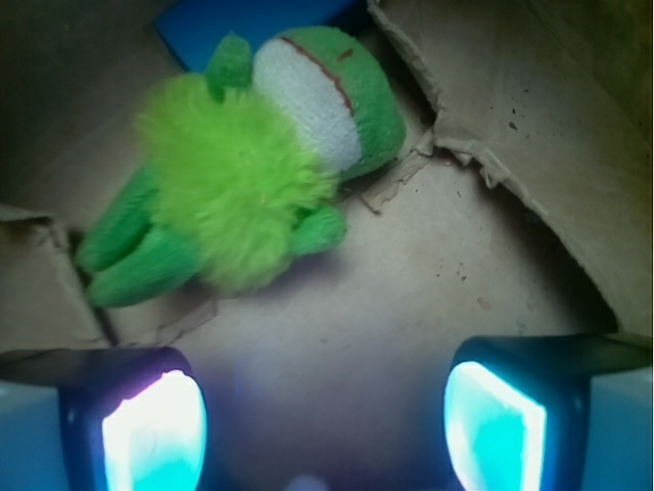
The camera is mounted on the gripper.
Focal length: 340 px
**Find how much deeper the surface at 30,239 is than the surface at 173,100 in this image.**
0.025 m

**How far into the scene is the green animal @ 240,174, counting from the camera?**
0.065 m

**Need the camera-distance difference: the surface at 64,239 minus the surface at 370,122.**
0.022 m

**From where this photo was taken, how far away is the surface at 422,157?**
0.094 m

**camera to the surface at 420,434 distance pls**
0.085 m

